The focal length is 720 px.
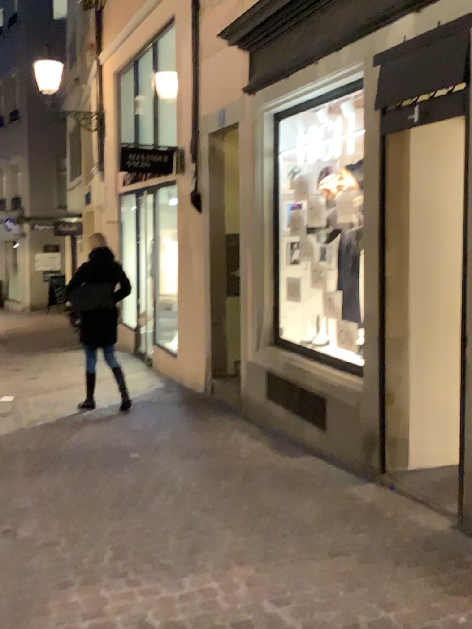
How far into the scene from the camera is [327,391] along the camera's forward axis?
16.4ft

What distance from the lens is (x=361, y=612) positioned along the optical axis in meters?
2.81

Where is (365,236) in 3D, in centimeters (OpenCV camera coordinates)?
(77, -47, 428)

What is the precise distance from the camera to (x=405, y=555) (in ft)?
10.9

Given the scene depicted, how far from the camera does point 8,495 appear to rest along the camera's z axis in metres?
4.35

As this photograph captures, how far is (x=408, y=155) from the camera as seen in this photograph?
430 centimetres

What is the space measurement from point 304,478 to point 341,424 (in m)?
0.52

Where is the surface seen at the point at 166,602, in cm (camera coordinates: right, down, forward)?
(-28, 116, 295)

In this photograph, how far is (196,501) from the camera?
4153 mm

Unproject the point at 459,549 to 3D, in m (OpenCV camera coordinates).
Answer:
(1.03, 1.08, 3.38)

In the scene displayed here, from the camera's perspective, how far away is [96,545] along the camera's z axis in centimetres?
357

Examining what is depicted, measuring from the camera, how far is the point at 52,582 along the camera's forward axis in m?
3.16

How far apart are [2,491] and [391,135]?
3.17 meters

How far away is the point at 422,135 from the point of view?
4329 millimetres

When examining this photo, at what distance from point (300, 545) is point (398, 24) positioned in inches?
110
